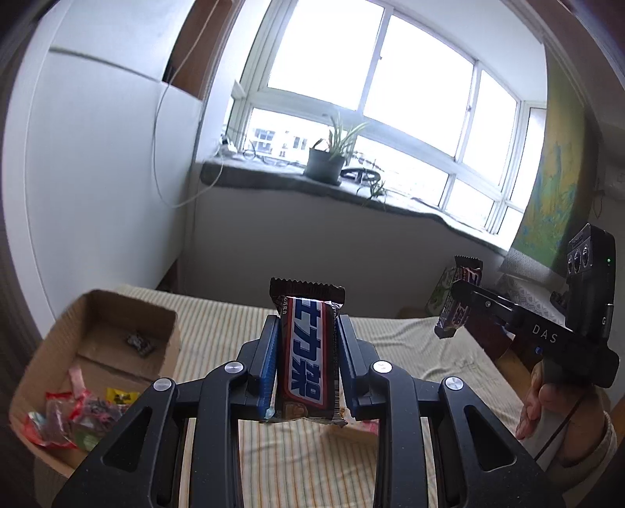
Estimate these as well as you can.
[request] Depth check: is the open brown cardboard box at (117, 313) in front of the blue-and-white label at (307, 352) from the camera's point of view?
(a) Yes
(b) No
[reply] b
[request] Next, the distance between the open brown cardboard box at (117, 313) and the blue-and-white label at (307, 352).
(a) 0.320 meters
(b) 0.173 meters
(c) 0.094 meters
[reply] a
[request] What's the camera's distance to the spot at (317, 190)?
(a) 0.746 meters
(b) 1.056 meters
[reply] a
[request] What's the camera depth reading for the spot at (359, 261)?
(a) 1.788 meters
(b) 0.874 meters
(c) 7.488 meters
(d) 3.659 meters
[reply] b
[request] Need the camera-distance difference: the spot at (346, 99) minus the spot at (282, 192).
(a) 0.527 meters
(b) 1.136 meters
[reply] a
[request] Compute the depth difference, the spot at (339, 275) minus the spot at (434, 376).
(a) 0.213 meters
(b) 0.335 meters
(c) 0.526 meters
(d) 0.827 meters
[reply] c
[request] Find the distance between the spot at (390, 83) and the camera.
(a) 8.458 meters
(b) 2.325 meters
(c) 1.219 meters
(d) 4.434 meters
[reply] c
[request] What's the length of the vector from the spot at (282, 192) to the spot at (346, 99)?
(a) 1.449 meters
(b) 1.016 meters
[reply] b
